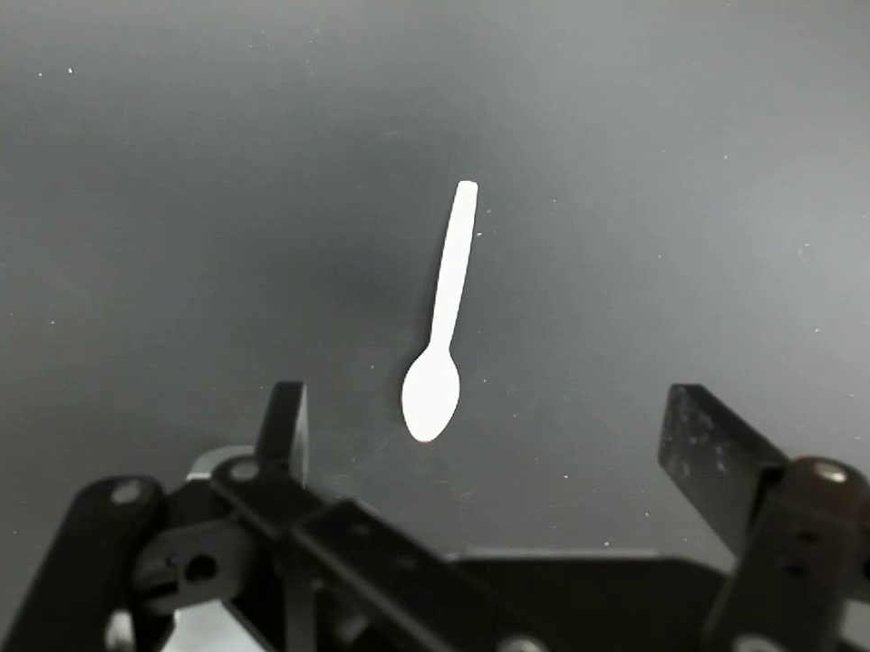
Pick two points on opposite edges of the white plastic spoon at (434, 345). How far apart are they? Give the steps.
Physical size ≈ 13.3 cm
Opposite edges: (425, 442), (447, 221)
Size in the image = sqrt((447 - 425)^2 + (442 - 221)^2) = 222 px
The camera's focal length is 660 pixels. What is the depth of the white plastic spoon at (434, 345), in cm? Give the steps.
Depth = focal length * physical size / size in the image = 660 * 13.3 / 222 = 39.5 cm
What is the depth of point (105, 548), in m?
0.094
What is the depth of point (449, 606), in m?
0.076
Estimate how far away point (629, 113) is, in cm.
34.0
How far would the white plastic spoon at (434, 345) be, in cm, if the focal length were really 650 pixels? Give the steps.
Depth = focal length * physical size / size in the image = 650 * 13.3 / 222 = 38.9 cm
